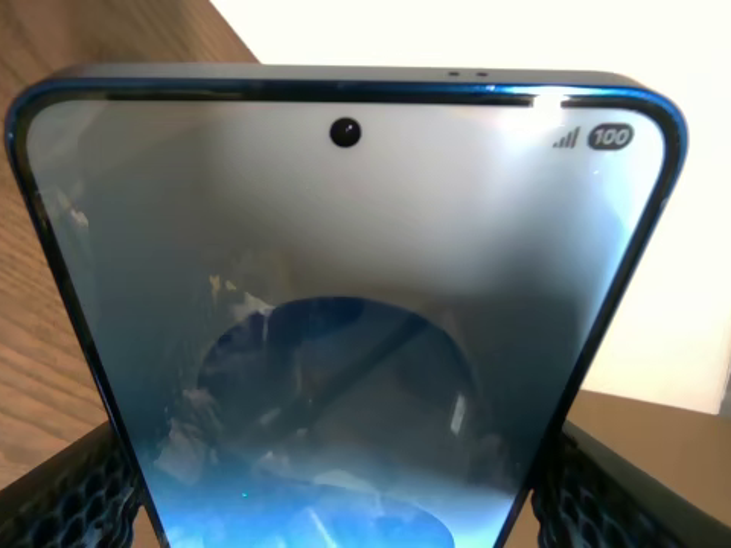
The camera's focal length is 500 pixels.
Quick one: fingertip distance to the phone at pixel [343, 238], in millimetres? 50 mm in a straight line.
